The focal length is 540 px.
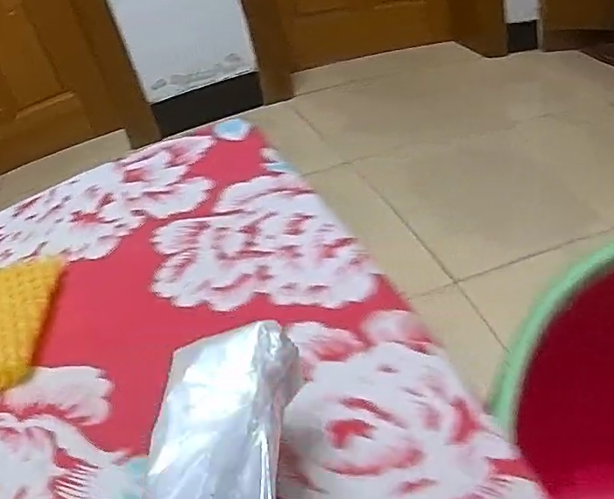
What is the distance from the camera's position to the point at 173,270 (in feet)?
0.810

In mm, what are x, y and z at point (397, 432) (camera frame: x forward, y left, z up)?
(166, -31, -58)

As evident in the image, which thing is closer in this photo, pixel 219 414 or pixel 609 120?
pixel 219 414

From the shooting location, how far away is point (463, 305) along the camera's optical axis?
3.147ft

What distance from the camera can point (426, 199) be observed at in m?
1.223

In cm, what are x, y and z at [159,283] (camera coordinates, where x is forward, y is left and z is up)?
(24.2, 6.8, -1.5)

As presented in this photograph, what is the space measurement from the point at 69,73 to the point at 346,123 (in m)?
0.902

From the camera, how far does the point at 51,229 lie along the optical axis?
0.299 m

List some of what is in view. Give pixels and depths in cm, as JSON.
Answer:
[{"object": "red flowered tablecloth", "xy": [267, 228], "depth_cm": 26.2}, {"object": "crumpled plastic bag", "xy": [219, 465], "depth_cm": 10.5}]

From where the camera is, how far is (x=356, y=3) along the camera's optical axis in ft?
6.053

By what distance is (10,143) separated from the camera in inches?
65.86

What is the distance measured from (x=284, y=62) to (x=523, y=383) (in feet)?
5.324

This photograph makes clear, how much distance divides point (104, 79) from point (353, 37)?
916mm

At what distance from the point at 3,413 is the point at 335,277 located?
0.153 m

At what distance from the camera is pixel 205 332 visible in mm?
213

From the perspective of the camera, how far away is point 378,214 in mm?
1197

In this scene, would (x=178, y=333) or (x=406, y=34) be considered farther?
(x=406, y=34)

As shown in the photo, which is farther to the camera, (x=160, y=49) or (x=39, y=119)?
(x=39, y=119)
